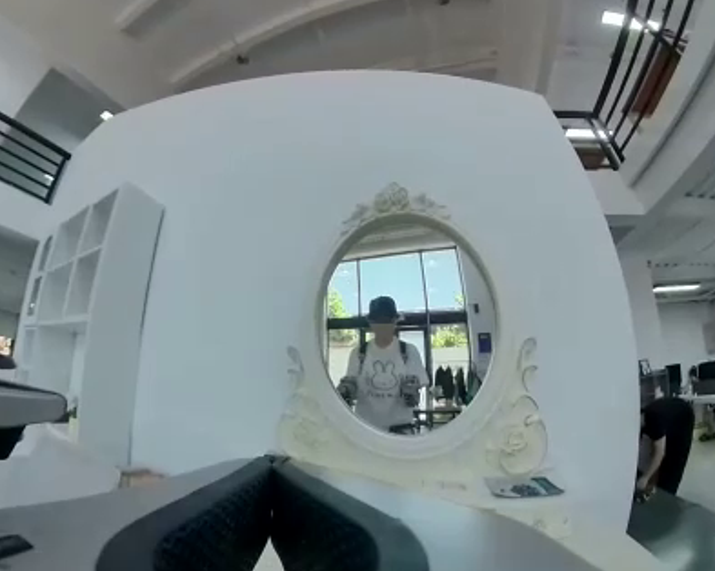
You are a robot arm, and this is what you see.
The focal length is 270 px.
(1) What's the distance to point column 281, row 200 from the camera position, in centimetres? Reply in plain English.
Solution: The camera is separated from point column 281, row 200 by 92.8 centimetres.
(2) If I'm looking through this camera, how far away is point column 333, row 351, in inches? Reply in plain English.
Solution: The distance between the lens and point column 333, row 351 is 28.4 inches.
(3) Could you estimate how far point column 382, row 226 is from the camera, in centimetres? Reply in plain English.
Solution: Point column 382, row 226 has a depth from the camera of 80.9 centimetres.
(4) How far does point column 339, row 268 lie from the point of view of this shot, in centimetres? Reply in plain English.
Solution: Relative to the camera, point column 339, row 268 sits at a depth of 80.1 centimetres.
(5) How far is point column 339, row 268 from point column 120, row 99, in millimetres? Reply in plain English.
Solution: The distance of point column 339, row 268 from point column 120, row 99 is about 5241 millimetres.
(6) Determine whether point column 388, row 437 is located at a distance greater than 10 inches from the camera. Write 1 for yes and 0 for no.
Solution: 1
